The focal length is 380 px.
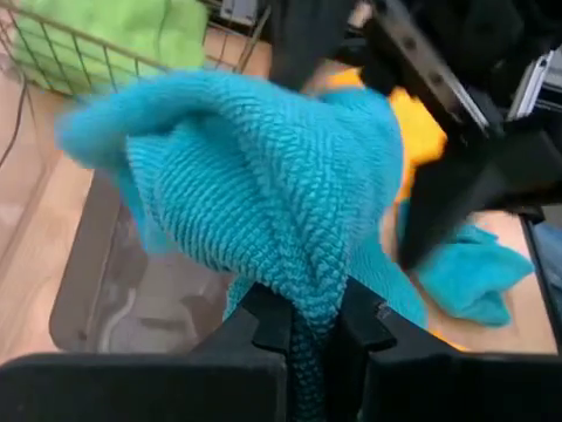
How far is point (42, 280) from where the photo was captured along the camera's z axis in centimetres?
31.4

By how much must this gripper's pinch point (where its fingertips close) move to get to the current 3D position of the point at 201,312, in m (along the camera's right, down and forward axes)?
(-0.077, 0.071, 0.229)

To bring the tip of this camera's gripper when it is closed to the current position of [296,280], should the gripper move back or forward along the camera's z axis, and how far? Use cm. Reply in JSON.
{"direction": "back", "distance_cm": 3.0}

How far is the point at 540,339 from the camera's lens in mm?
425

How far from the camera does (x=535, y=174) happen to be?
16.0 centimetres

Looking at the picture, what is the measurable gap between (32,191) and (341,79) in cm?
40.3

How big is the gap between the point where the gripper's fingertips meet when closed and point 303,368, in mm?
36

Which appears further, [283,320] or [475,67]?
[475,67]

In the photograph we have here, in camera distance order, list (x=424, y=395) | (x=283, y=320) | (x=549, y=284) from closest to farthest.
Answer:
(x=424, y=395) → (x=283, y=320) → (x=549, y=284)

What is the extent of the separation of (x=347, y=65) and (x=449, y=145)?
16.30 inches

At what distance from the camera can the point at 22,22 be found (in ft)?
1.195

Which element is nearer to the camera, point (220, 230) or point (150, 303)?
point (220, 230)

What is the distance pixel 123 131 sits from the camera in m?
0.111

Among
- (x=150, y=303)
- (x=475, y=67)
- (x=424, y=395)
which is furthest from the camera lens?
(x=150, y=303)

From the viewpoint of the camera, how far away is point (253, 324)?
0.219 feet

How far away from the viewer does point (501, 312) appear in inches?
15.69

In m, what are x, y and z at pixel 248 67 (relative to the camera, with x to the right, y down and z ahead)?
(-0.044, -0.194, 0.513)

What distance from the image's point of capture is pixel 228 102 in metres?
0.090

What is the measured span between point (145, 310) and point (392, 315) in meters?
0.298

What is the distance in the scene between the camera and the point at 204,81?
0.093 metres

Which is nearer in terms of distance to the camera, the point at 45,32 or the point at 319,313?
the point at 319,313

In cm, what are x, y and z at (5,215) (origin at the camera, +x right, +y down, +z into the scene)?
(-25.2, 0.4, 33.2)

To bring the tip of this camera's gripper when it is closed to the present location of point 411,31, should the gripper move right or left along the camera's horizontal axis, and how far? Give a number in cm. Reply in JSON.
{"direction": "right", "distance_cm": 4.8}

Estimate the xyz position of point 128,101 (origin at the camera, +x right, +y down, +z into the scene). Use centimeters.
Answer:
(-4.3, -3.1, 10.6)

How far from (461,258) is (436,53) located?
284 millimetres

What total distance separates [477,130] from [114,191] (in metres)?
0.291

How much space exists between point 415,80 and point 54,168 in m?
0.344
